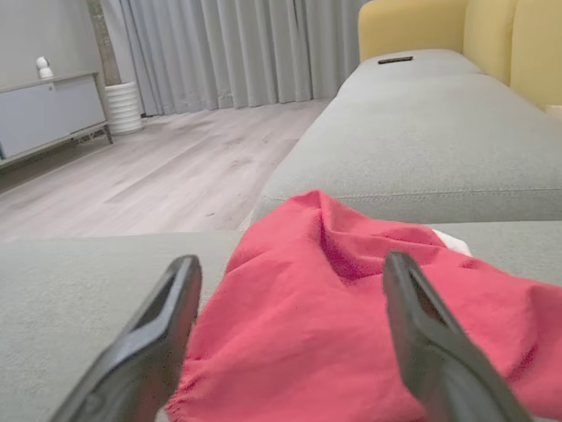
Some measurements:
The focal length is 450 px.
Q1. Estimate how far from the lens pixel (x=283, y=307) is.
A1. about 21.2 centimeters

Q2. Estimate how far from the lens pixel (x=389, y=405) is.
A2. about 17.3 centimeters

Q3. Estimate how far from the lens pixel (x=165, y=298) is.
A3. about 9.6 centimeters

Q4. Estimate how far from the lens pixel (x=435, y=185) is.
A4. about 65.9 centimeters

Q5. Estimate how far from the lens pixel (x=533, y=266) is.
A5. about 34.6 centimeters

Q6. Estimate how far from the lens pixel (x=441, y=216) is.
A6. about 64.2 centimeters

